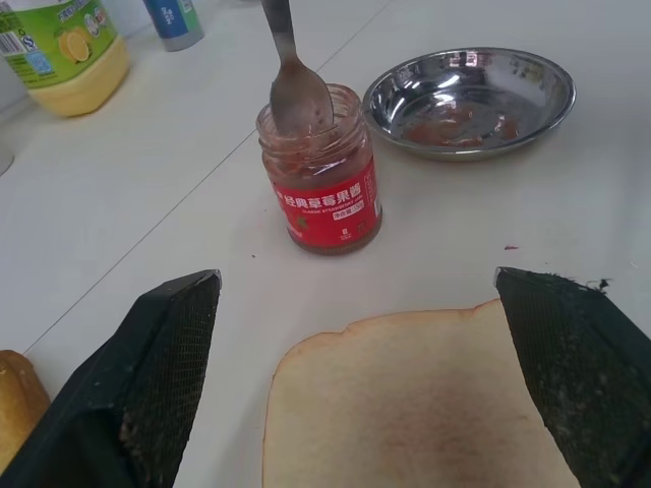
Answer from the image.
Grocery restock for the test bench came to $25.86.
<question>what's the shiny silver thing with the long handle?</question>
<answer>It's a metal spoon.</answer>
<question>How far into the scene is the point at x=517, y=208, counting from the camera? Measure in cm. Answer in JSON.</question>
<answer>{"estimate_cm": 22.7}</answer>
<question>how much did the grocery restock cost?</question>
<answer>It cost $25.86.</answer>
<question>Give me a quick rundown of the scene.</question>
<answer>A white tabletop seen between two dark gripper fingers, with a big pale piece of bread in front. Behind it are an open jar with a red label and a shiny metal dish with some reddish residue. Part of a golden-brown item shows at the left edge, and a couple of containers sit at the top left.</answer>
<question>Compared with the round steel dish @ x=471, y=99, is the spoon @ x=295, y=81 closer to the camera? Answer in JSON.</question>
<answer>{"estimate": true}</answer>
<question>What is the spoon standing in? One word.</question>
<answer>Jar</answer>
